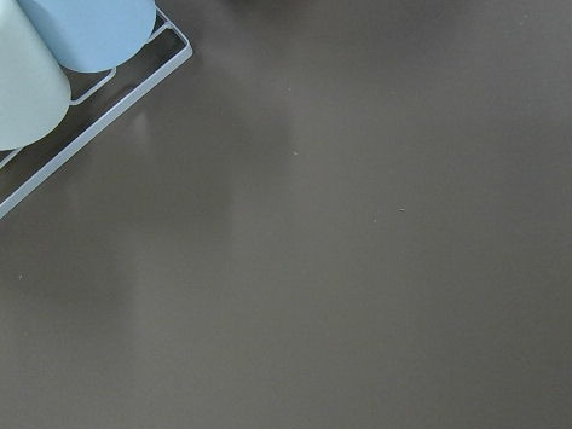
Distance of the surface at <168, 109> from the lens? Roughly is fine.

44cm

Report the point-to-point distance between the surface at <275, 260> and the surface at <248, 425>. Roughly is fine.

12cm

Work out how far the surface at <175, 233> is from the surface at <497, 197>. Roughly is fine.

24cm

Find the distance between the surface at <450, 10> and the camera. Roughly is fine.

44cm

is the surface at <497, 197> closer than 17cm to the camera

nope

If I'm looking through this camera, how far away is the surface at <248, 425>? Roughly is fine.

39cm

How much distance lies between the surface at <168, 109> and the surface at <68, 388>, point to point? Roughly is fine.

22cm

